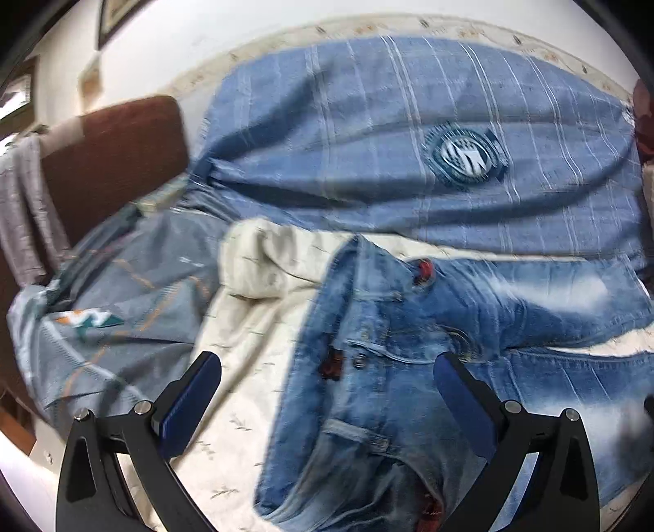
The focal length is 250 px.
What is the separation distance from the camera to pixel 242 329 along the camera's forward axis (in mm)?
311

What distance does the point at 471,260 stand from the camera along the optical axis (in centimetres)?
33.1

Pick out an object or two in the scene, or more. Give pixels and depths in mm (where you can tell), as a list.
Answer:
- brown headboard (114,163)
- grey cover (135,295): 271 mm
- grey cloth (20,205)

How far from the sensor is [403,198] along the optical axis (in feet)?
1.248

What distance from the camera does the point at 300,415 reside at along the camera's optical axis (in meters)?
0.178

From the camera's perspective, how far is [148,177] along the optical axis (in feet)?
2.045

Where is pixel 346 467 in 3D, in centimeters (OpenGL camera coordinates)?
(1.5, -13.6, -14.8)

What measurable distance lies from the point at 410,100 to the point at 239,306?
0.444m

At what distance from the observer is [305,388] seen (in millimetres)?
203

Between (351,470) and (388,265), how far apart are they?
0.826 ft

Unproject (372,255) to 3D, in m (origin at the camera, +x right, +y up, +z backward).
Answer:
(0.063, 0.036, -0.337)

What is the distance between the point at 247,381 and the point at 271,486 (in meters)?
0.140

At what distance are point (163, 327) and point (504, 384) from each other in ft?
1.291

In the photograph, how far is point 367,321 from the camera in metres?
0.271

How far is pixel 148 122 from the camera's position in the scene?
558 millimetres

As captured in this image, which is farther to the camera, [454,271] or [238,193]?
[238,193]

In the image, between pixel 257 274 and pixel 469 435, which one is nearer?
pixel 469 435

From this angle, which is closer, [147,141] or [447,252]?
[447,252]
